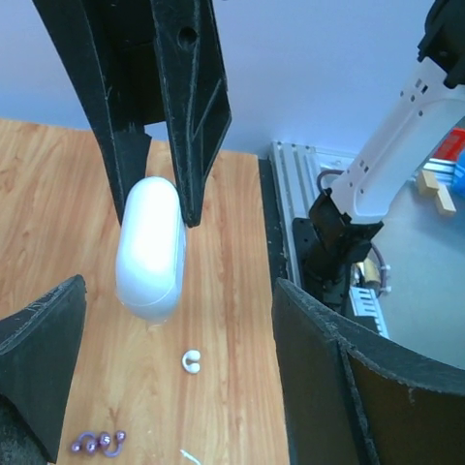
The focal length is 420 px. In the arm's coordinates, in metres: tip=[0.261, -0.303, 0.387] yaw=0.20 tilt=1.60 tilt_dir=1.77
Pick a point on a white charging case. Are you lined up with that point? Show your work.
White charging case: pixel (152, 232)
Spot straight below the gripper: (173, 308)
Offset right in the picture ≈ -0.009 m
Offset up in the picture ≈ 0.024 m
Picture right, in the arm's axes = (cos(yaw), sin(yaw)) = (cos(0.20), sin(0.20)) = (0.980, 0.199)
Picture up, in the arm's axes = (-sin(yaw), cos(yaw)) = (-0.199, 0.980)
Move = offset right × picture right + offset up × picture up = -0.009 × (0.980, 0.199) + 0.024 × (-0.199, 0.980) = (-0.014, 0.022) m
New position = tip + move = (0.261, -0.303) + (-0.014, 0.022) = (0.247, -0.281) m
Length of the move = √((-0.014)² + 0.022²) = 0.026 m
Lined up (within 0.02 m)? 0.026 ≥ 0.02, so no
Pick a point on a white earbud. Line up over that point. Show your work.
White earbud: pixel (190, 358)
Spot straight below the gripper: (173, 308)
Offset right in the picture ≈ 0.054 m
Offset up in the picture ≈ 0.145 m, ignoring height (the point only appears below the landing spot because of the viewpoint)
Picture right, in the arm's axes = (cos(yaw), sin(yaw)) = (cos(0.20), sin(0.20)) = (0.980, 0.199)
Picture up, in the arm's axes = (-sin(yaw), cos(yaw)) = (-0.199, 0.980)
Move = offset right × picture right + offset up × picture up = 0.054 × (0.980, 0.199) + 0.145 × (-0.199, 0.980) = (0.024, 0.153) m
New position = tip + move = (0.261, -0.303) + (0.024, 0.153) = (0.285, -0.150) m
Length of the move = √(0.024² + 0.153²) = 0.155 m
Lined up already (within 0.02 m)? 0.155 ≥ 0.02, so no
